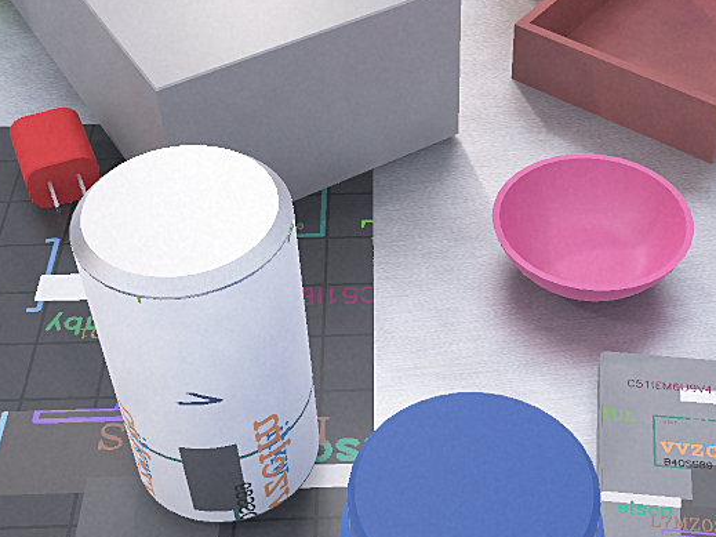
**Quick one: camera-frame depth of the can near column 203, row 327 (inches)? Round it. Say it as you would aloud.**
fourteen inches

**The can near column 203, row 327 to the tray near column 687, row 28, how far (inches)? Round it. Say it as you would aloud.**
fifteen inches

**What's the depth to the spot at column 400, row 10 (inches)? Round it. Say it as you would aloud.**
twenty inches

